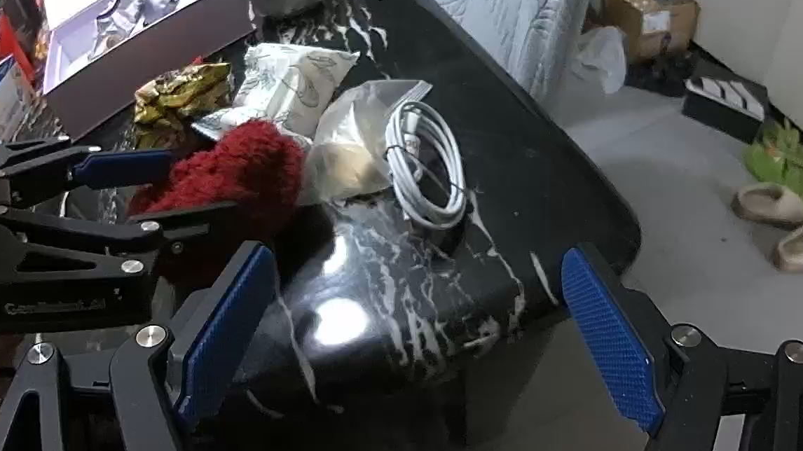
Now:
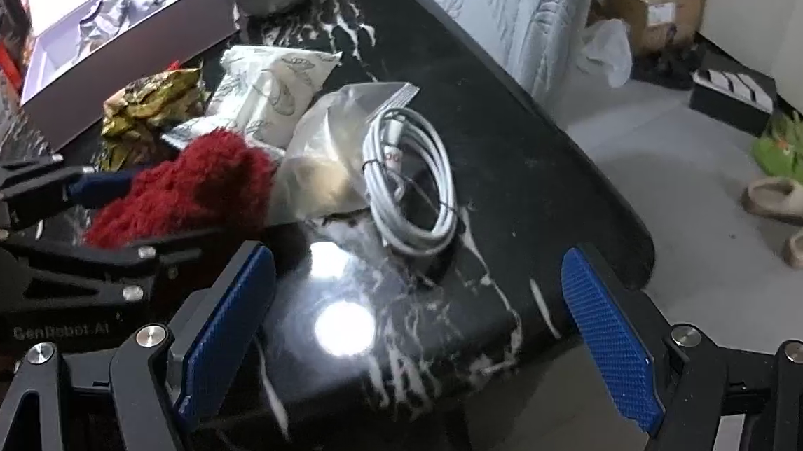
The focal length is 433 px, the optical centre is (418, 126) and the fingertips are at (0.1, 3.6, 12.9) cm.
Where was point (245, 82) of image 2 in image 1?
[272, 77]
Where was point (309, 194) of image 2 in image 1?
[334, 177]
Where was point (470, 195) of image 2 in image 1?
[477, 180]
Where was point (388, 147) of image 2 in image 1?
[407, 135]
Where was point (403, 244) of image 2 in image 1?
[422, 218]
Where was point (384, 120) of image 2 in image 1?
[403, 111]
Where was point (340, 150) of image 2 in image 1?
[364, 138]
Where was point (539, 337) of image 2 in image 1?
[540, 305]
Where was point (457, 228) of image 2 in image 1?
[467, 208]
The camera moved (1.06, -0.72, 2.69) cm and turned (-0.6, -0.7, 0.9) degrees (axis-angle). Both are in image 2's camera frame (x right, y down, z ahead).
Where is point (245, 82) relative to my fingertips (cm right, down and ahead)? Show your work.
In image 1: (272, 77)
Lens distortion: too large to triangulate
Estimated depth ≈ 23.7 cm
Right of the camera ≈ -10.1 cm
Down from the camera ≈ -2.5 cm
From the fingertips = (right, down, depth) - fingertips = (-10.1, -2.5, 23.7) - (0.1, 3.6, 12.9) = (-10.2, -6.1, 10.8) cm
Between the fingers? no
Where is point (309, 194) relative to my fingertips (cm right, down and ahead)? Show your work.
In image 1: (334, 177)
Lens distortion: too large to triangulate
Estimated depth ≈ 20.0 cm
Right of the camera ≈ -5.2 cm
Down from the camera ≈ 3.2 cm
From the fingertips = (right, down, depth) - fingertips = (-5.2, 3.2, 20.0) - (0.1, 3.6, 12.9) = (-5.3, -0.4, 7.1) cm
Between the fingers? no
